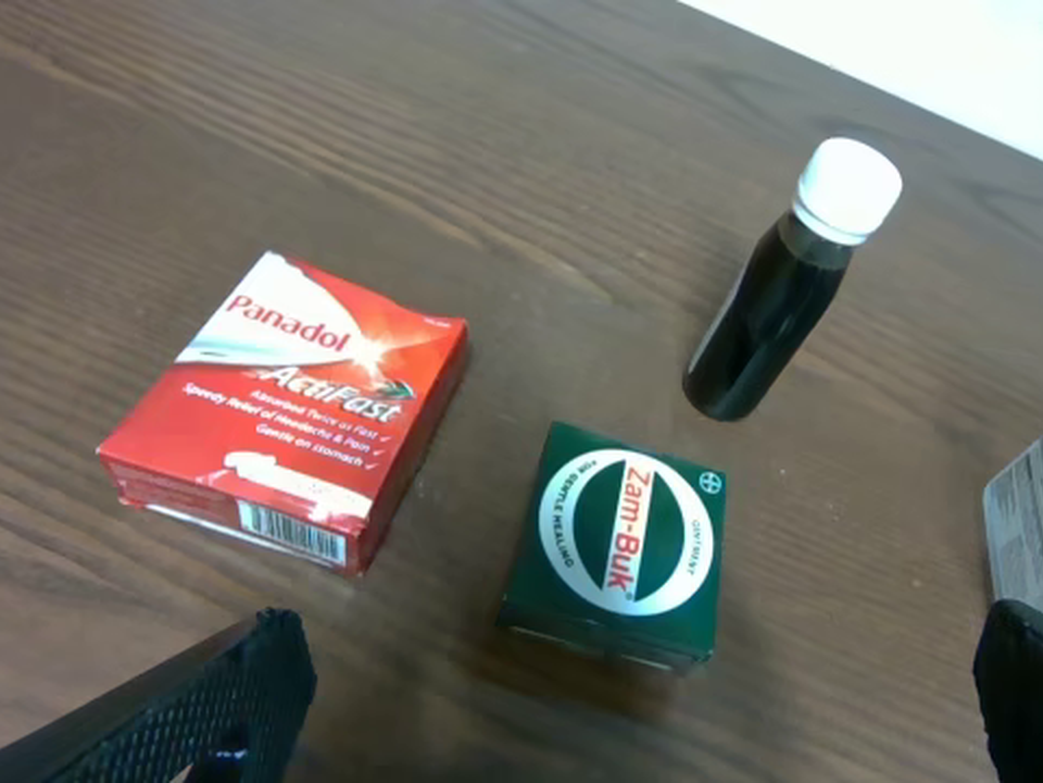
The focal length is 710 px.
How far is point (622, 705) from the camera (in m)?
0.21
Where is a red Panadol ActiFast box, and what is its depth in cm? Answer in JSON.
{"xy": [266, 446], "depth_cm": 19.4}
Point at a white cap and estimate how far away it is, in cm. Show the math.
Position in the image: (850, 181)
Edges: (821, 235), (871, 149)
Apparent size = √((871 - 821)² + (235 - 149)²) = 99 px
Actual size ≈ 3.2 cm
Depth = focal length · actual size / apparent size = 710 · 3.2 / 99 = 22.9 cm
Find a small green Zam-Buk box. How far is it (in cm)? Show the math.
Position in the image: (613, 579)
Edges: (600, 653), (653, 456)
Apparent size = √((653 - 600)² + (653 - 456)²) = 204 px
Actual size ≈ 6.4 cm
Depth = focal length · actual size / apparent size = 710 · 6.4 / 204 = 22.3 cm
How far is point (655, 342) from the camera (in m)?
0.30
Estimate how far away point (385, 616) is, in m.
0.20
